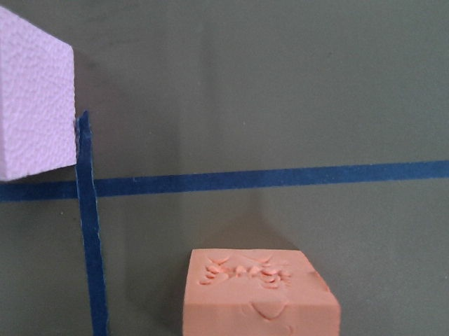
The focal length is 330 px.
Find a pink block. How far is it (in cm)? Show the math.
Pixel: (36, 62)
Opposite edges: (37, 28), (37, 173)
Size in the image = 173 − 28 = 145 px
Real size ≈ 5.8 cm
Depth = focal length × real size / size in the image = 330 × 5.8 / 145 = 13.2 cm
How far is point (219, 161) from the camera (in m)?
0.177
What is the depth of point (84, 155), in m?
0.173
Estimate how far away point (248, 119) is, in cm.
17.5
